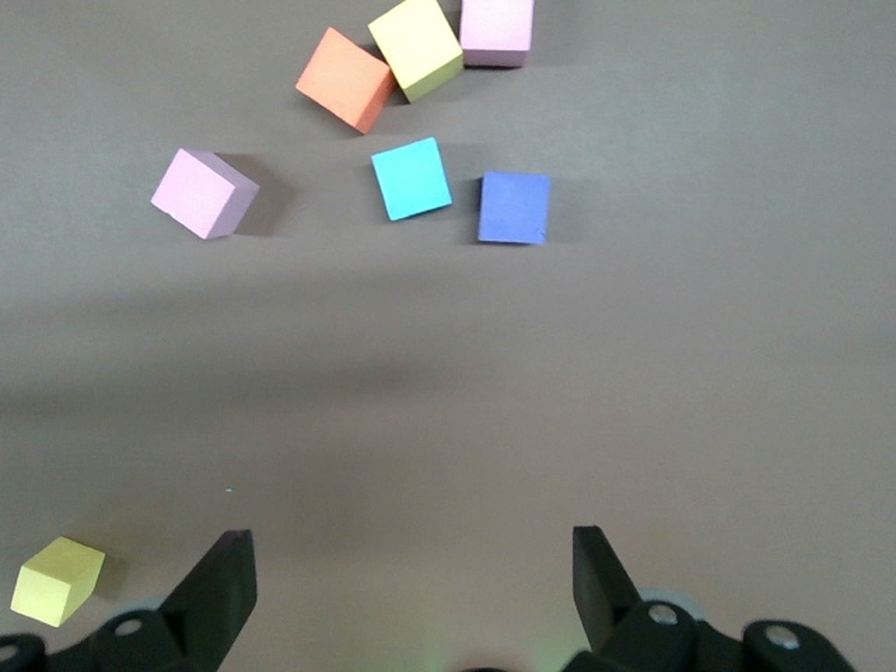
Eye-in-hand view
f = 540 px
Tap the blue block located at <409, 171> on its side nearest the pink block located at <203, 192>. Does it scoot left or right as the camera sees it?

Right.

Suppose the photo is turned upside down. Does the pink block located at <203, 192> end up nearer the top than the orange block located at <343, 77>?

Yes.

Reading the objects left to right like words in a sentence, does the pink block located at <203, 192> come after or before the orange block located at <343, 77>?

Before.

